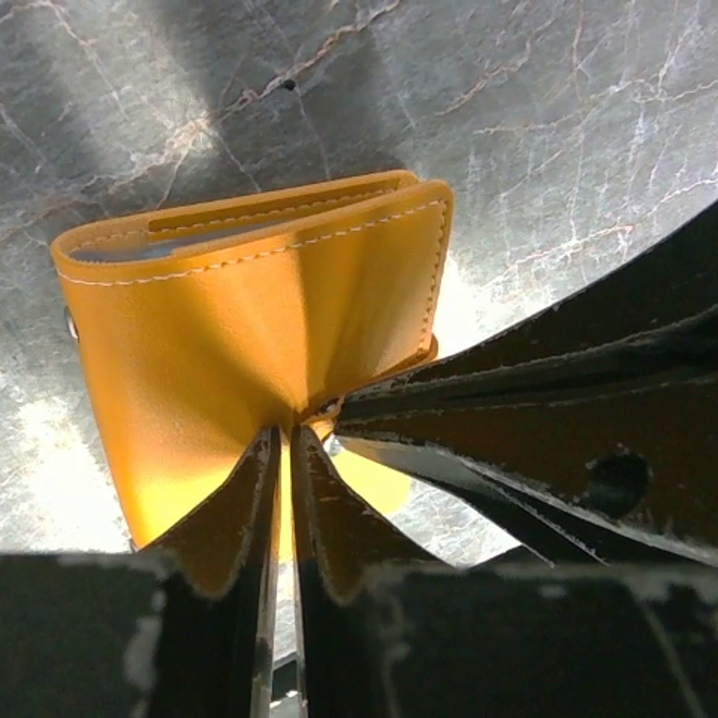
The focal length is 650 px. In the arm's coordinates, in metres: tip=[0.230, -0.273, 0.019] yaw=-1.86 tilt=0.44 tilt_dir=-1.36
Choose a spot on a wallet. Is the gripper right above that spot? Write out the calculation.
Wallet: at (250, 299)
Where the gripper would land: (257, 398)
Error right in the picture ≈ -0.006 m
Error up in the picture ≈ 0.042 m
Picture right, in the arm's axes = (cos(yaw), sin(yaw)) = (cos(-1.86), sin(-1.86)) = (-0.285, -0.958)
Picture up, in the arm's axes = (-sin(yaw), cos(yaw)) = (0.958, -0.285)
Move = error right × picture right + error up × picture up = -0.006 × (-0.285, -0.958) + 0.042 × (0.958, -0.285) = (0.042, -0.006) m
Target = tip + move = (0.230, -0.273) + (0.042, -0.006) = (0.272, -0.279) m
Length of the move = √(0.042² + (-0.006)²) = 0.042 m
Lined up (within 0.02 m)? 0.042 ≥ 0.02, so no
